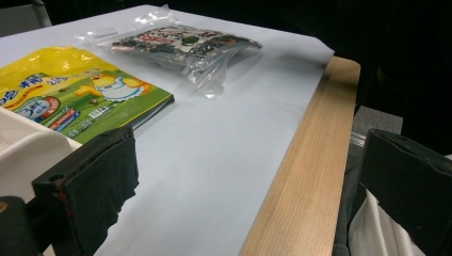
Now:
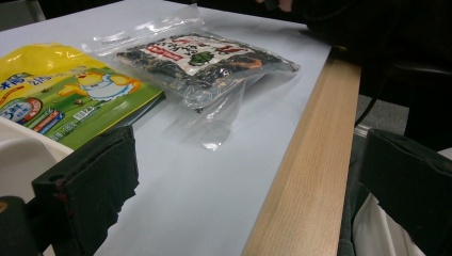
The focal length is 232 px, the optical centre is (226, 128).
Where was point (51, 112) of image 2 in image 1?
[68, 110]
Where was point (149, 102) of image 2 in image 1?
[159, 105]
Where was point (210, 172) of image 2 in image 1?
[214, 171]
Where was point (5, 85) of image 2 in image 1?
[25, 84]
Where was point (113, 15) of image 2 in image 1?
[124, 21]
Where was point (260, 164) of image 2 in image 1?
[261, 166]
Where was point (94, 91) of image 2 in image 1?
[108, 92]
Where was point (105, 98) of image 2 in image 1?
[118, 99]
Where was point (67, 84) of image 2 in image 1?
[83, 85]
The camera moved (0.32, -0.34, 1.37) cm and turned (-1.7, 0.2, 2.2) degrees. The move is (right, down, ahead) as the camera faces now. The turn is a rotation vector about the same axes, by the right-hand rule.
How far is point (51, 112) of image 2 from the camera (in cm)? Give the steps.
In image 1: (68, 110)
Lens distortion: small
Corrected for the turn = (68, 110) rotated by (1.7, -0.2, -2.2) degrees = (66, 109)
Disparity in x = 66 - 51 = 15 px
Pixels from centre = 66 - 226 = -160 px
Depth = (focal length * move right - pixels from centre * move ahead) / disparity = (232 * 0.32 - (-160) * 1.37) / 15 = (74.24 - (-219.2)) / 15 = 293.44 / 15 = 19.6 cm
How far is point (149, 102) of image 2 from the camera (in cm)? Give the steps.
In image 1: (159, 105)
Lens distortion: small
Corrected for the turn = (159, 105) rotated by (1.7, -0.2, -2.2) degrees = (157, 101)
Disparity in x = 157 - 149 = 8 px, too small to triangulate
Estimated depth ≈ 23.0 cm
